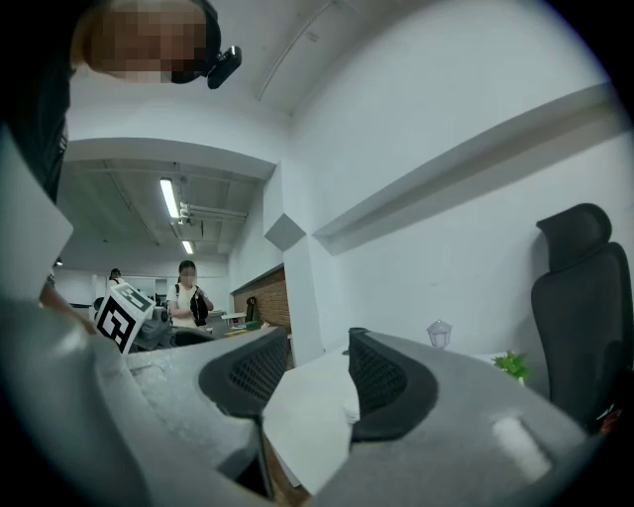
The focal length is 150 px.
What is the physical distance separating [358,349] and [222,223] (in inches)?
173.70

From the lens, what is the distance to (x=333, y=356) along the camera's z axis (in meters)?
0.670

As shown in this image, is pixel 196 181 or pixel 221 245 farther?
pixel 221 245

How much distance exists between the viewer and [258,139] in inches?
42.51

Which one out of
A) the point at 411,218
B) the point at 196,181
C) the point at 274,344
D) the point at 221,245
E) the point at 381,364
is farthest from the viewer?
the point at 221,245

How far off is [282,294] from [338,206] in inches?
51.14

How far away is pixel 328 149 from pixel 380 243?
71.0 cm

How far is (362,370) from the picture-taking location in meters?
0.082

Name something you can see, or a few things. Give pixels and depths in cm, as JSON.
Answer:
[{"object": "standing person", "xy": [189, 294], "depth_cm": 118.7}]

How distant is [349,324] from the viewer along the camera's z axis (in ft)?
2.951

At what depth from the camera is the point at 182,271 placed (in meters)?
1.141

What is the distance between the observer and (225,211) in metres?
2.792

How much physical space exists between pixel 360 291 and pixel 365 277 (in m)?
0.091

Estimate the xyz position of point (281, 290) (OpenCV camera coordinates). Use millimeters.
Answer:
(-447, 455, 1744)

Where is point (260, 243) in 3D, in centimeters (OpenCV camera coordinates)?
(-85.2, -14.3, 207.8)

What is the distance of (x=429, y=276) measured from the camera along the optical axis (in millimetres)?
561

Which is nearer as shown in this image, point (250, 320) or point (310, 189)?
point (310, 189)

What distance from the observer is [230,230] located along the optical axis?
3.946 meters
